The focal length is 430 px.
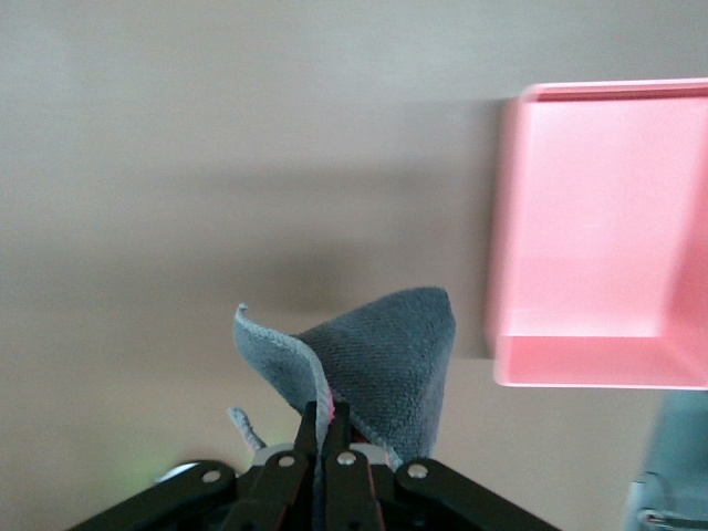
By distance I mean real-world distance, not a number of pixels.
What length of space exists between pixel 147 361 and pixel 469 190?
51.6 centimetres

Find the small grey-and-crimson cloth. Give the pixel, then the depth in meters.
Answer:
[381,353], 0.181 meters

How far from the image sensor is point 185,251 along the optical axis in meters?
0.568

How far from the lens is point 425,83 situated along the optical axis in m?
0.480

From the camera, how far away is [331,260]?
1.836 ft

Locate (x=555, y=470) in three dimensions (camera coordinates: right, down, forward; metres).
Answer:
(0.305, 0.311, 0.649)

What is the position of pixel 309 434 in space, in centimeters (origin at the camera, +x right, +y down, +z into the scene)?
(-1.5, 5.2, 13.4)

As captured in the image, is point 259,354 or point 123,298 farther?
point 123,298

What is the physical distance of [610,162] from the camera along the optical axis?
1.611 ft

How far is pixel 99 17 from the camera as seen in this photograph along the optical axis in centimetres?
47.9

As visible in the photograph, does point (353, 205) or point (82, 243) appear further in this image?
point (82, 243)

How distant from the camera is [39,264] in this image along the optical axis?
0.590 metres

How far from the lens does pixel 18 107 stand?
20.43 inches

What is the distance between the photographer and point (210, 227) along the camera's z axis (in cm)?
55.4

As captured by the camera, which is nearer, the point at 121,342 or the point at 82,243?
the point at 82,243

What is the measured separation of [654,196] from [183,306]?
0.618m

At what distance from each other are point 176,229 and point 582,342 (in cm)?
55.2

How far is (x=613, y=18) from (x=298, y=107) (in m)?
0.350
